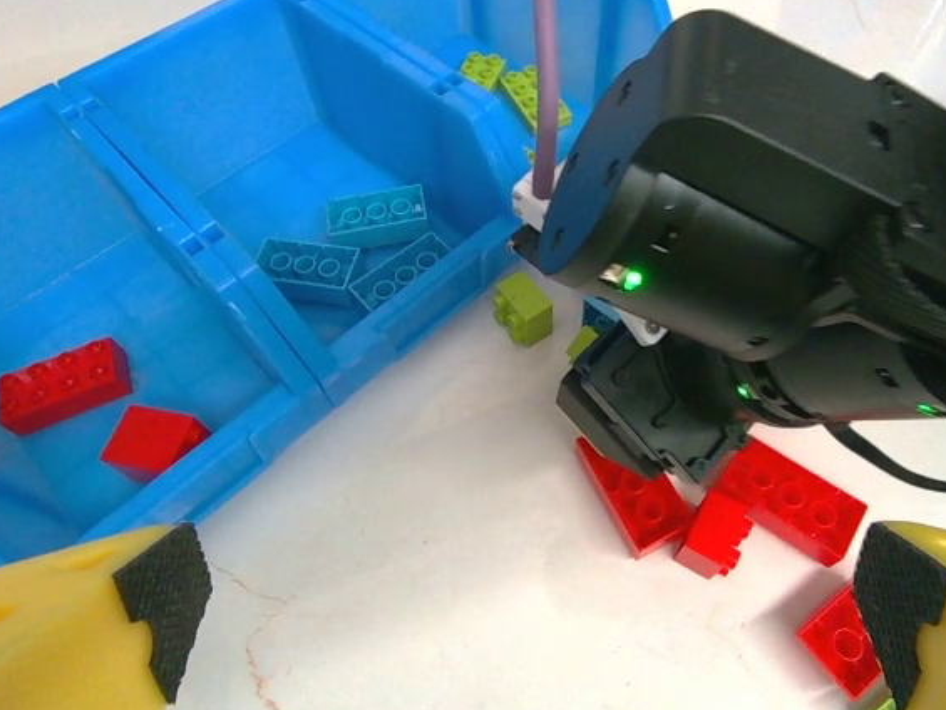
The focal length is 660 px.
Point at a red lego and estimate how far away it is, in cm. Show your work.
Location: (84, 379)
Edges: (51, 359), (72, 415)
Apparent size = sqrt((72 - 51)^2 + (415 - 359)^2) = 60 px
Actual size ≈ 3.5 cm
Depth = focal length * actual size / apparent size = 660 * 3.5 / 60 = 38.5 cm
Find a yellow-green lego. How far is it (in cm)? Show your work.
Location: (523, 305)
Edges: (501, 283), (544, 337)
Apparent size = sqrt((544 - 501)^2 + (337 - 283)^2) = 69 px
Actual size ≈ 4.1 cm
Depth = focal length * actual size / apparent size = 660 * 4.1 / 69 = 39.2 cm
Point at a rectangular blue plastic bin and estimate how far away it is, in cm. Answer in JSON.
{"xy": [87, 258], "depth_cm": 43.4}
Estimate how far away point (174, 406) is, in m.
0.378
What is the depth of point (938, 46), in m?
0.536
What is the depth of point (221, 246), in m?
0.301
